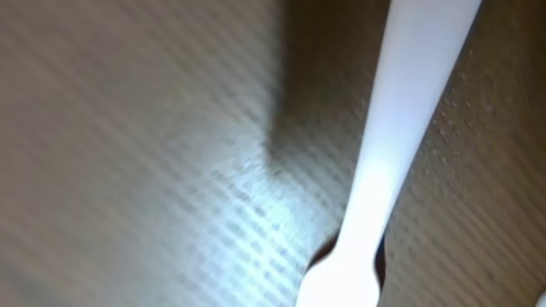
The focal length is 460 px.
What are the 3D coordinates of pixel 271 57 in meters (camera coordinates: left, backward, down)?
(0.000, -0.128, -0.026)

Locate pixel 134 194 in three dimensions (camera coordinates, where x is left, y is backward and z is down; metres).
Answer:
(0.043, -0.152, 0.013)

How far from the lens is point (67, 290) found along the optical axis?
17.2 cm

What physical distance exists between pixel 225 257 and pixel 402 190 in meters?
0.062

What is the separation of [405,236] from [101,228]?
100 millimetres

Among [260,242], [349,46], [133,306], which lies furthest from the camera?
[133,306]

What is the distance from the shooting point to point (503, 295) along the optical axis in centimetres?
13.4

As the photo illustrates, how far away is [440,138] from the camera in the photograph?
124 millimetres

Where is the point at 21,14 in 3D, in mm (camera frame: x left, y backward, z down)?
(69, -141, -38)

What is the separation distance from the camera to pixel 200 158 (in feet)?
0.467

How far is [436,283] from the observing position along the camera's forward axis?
0.454ft

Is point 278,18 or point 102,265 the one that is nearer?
point 278,18

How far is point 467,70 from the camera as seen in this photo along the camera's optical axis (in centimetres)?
11.7

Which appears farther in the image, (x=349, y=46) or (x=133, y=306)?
(x=133, y=306)

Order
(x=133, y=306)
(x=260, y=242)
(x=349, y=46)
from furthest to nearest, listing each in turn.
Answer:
(x=133, y=306) > (x=260, y=242) > (x=349, y=46)

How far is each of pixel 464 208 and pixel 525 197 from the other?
18 millimetres

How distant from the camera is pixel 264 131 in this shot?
0.135 meters

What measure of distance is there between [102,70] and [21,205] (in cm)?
5.8

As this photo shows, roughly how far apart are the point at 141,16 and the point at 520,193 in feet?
0.387

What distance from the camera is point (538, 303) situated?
132 mm

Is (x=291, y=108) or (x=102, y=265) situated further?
(x=102, y=265)

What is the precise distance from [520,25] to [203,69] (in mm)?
86

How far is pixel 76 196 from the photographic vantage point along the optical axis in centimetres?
15.7
